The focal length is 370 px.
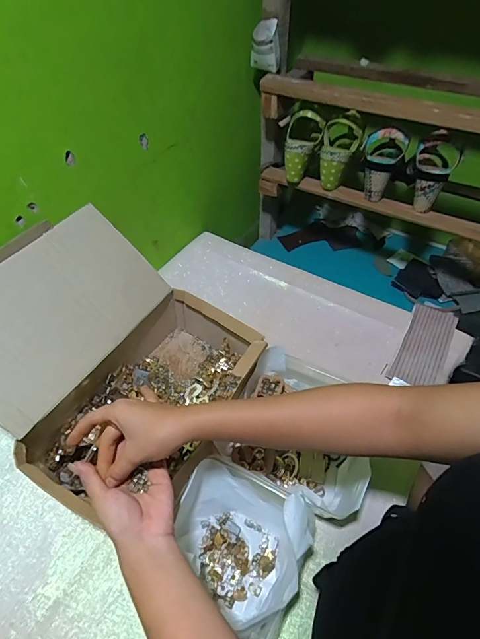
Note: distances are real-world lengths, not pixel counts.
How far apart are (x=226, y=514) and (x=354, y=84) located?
2.859 ft

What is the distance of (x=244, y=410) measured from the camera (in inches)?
14.42

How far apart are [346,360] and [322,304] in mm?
133

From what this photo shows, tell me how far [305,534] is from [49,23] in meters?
0.683

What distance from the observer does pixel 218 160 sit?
963mm

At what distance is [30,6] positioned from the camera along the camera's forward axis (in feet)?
1.406

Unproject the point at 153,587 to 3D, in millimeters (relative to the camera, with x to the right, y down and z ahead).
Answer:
(-75, 231, 320)

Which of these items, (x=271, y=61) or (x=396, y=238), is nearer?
(x=271, y=61)

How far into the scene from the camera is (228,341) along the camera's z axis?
64.8cm

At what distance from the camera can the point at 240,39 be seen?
0.759m

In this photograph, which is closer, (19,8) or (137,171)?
(19,8)

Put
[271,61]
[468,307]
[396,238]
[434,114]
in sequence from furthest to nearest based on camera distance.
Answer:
1. [396,238]
2. [468,307]
3. [271,61]
4. [434,114]

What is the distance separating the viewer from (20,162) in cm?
48.8

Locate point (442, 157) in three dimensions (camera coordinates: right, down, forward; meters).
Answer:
(0.445, -0.356, 0.817)

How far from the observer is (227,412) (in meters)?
0.366

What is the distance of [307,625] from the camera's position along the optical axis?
0.439m

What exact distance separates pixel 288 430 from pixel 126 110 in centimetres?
56.8

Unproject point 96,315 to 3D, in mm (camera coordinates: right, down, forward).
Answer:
(-218, -6, 566)

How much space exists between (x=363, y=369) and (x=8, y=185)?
614mm

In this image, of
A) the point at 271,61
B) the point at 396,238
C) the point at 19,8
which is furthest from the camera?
the point at 396,238

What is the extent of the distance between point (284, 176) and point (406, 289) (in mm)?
420

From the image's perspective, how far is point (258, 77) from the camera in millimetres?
822

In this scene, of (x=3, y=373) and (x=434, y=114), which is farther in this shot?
(x=434, y=114)
